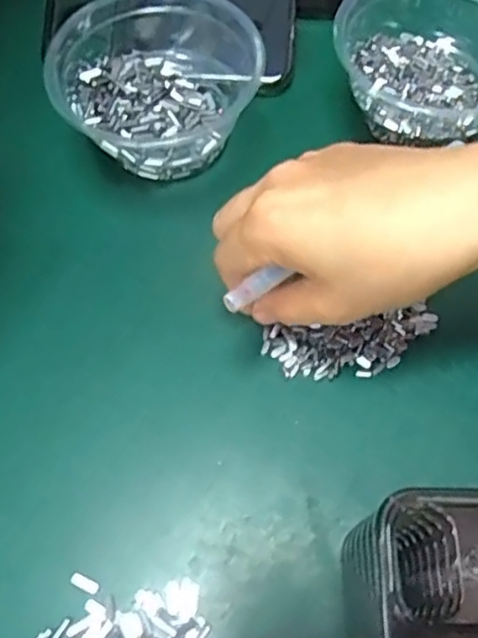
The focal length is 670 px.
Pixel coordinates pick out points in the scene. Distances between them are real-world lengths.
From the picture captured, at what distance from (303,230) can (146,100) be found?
6.72 inches

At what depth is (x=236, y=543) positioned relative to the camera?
0.945ft

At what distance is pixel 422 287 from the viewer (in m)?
0.254

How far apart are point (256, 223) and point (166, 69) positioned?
0.176m

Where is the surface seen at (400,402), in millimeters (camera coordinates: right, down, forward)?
(78, 40, 320)

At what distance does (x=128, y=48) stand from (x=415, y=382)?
0.251 m

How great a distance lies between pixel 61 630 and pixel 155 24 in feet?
1.033

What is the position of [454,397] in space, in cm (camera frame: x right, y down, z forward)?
(10.4, 3.8, 32.1)

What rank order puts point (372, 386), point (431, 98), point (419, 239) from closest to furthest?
point (419, 239)
point (372, 386)
point (431, 98)

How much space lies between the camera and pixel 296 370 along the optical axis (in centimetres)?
32.3

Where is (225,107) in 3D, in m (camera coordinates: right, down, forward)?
(-0.008, -0.123, 0.391)

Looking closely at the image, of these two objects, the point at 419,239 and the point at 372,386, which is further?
the point at 372,386

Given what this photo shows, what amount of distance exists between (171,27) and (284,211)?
184mm

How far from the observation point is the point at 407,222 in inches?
9.67

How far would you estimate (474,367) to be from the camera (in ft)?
1.073

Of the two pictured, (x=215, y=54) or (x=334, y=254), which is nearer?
(x=334, y=254)

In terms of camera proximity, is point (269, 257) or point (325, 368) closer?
point (269, 257)

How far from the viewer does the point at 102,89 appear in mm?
373

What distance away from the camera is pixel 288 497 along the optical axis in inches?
11.68

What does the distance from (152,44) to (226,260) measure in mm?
168

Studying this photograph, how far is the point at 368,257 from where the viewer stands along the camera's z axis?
252mm

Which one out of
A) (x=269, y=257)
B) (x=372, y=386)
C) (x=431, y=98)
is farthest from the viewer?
(x=431, y=98)

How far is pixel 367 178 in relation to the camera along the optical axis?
0.257m
